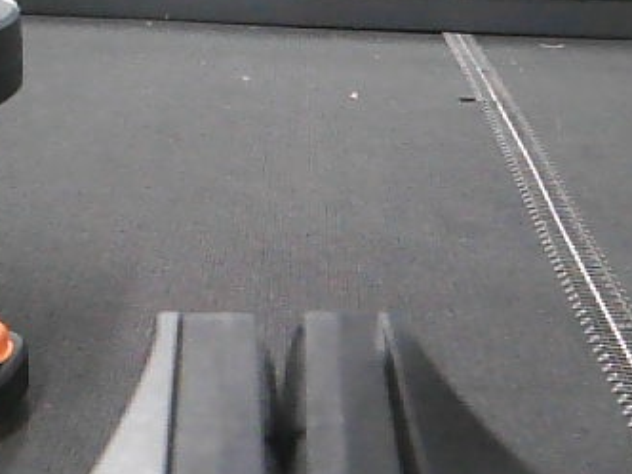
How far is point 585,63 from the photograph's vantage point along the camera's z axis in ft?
2.75

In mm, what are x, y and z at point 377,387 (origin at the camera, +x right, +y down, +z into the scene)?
(7, 16, 103)

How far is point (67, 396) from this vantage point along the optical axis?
1.231 ft

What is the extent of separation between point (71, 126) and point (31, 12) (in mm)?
331

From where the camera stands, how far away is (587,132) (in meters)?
0.68

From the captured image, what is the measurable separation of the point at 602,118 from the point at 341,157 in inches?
8.62

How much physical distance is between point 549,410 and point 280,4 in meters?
0.61

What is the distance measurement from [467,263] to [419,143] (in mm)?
169

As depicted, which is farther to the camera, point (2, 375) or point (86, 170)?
point (86, 170)

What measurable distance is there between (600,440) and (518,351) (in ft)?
0.20

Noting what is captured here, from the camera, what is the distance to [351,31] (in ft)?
2.99

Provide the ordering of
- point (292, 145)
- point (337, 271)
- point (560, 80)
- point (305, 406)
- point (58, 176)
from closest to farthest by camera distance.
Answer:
point (305, 406) < point (337, 271) < point (58, 176) < point (292, 145) < point (560, 80)

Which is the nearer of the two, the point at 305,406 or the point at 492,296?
the point at 305,406

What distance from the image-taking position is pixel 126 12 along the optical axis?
35.84 inches

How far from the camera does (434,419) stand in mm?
97

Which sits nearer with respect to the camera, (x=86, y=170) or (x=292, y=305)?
(x=292, y=305)

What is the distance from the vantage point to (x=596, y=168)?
621 millimetres

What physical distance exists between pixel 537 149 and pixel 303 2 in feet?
1.14

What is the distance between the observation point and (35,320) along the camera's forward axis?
42.4 centimetres

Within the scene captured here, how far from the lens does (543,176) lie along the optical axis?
23.92 inches

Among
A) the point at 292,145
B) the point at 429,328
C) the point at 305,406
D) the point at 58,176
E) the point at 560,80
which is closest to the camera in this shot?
the point at 305,406

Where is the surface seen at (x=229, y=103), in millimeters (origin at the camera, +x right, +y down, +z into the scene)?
(-65, -100, 700)

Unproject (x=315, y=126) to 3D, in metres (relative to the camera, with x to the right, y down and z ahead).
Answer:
(0.000, -0.079, 0.669)
